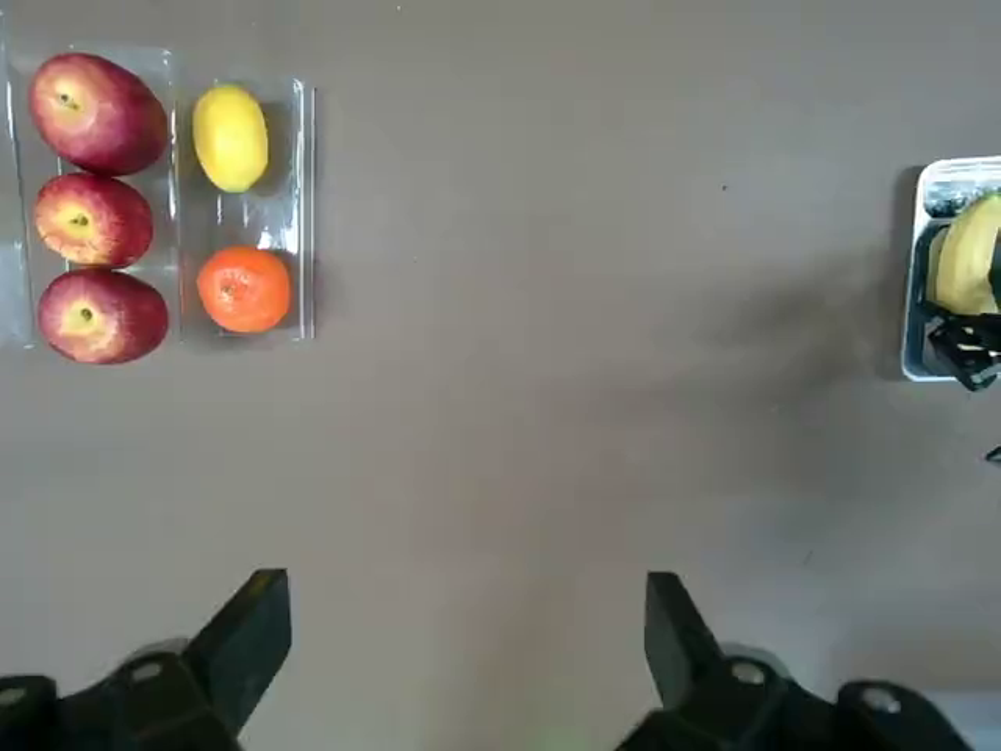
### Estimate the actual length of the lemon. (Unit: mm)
~83 millimeters

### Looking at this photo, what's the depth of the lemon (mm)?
~475 millimeters

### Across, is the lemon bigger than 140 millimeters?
no

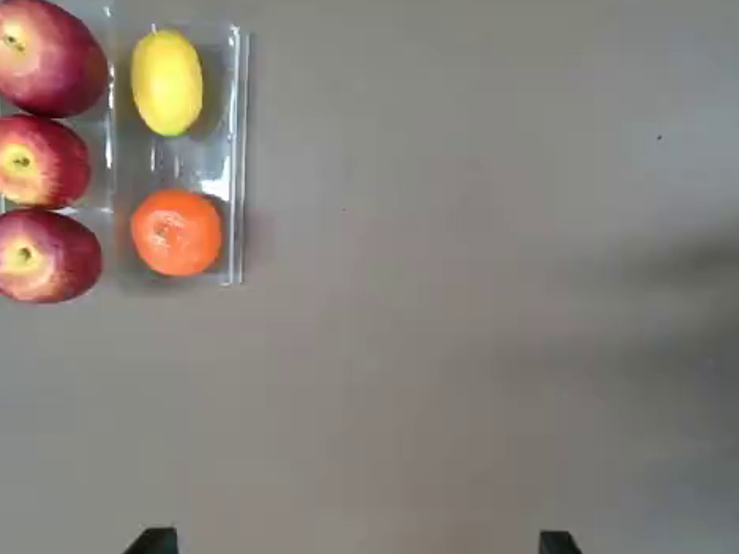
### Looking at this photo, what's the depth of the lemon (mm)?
~485 millimeters

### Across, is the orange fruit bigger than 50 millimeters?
yes

